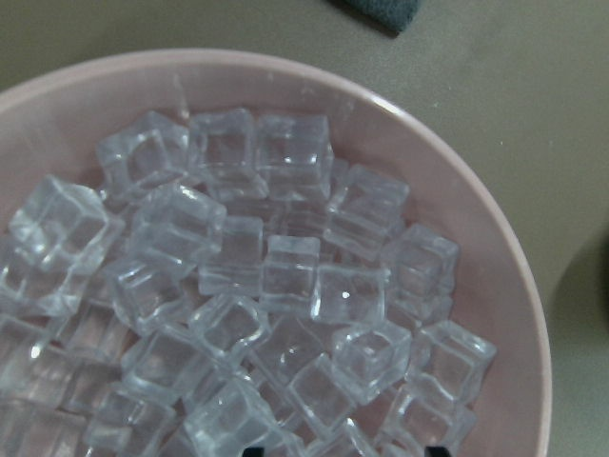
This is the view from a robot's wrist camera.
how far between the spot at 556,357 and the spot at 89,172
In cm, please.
It comes to 27.2 cm.
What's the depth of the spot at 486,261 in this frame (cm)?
I'd say 14.7 cm.
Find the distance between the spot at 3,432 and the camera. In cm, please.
That's 13.9 cm.
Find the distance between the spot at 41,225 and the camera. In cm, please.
I'd say 13.7 cm.
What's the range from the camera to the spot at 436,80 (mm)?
Its depth is about 239 mm.
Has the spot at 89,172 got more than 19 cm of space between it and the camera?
no
